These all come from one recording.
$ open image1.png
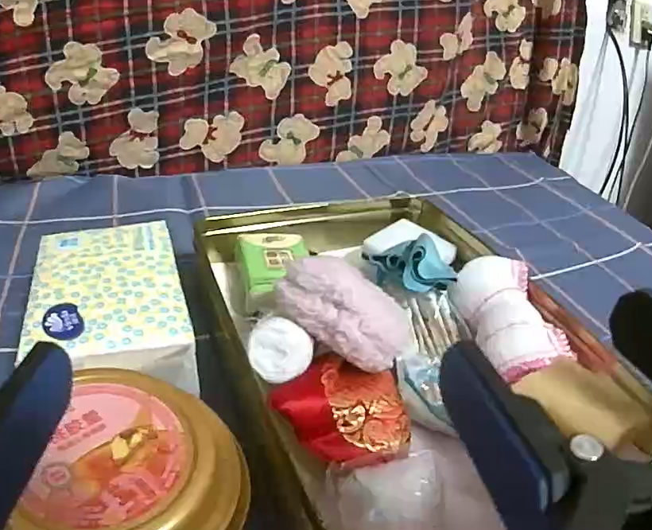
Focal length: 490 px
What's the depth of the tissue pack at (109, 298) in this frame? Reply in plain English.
The camera is 24.3 cm from the tissue pack at (109, 298).

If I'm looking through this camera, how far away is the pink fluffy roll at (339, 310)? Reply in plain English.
Close to 22.2 cm.

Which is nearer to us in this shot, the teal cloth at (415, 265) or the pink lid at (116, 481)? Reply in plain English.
Should be the pink lid.

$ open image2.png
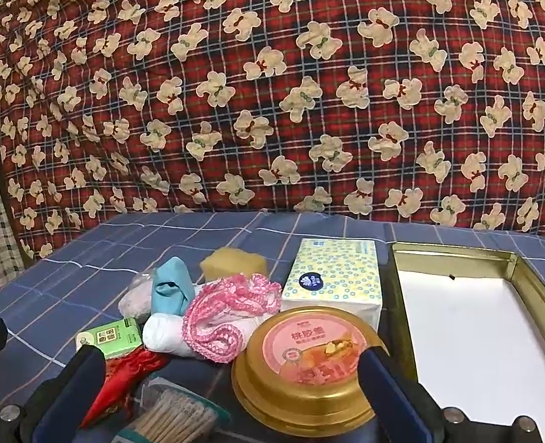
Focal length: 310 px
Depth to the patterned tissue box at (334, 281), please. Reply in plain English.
27.6 cm or so.

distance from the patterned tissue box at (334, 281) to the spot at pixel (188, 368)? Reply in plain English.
Estimated: 15.6 cm.

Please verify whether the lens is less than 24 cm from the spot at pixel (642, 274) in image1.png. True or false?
false

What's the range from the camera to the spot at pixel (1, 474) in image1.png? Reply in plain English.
Depth: 6.5 cm.

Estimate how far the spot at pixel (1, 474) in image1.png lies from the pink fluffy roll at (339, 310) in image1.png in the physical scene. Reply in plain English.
Best guess: 17.0 cm.

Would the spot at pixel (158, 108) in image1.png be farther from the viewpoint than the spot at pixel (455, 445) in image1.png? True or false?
true

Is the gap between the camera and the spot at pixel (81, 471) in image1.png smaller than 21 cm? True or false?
true

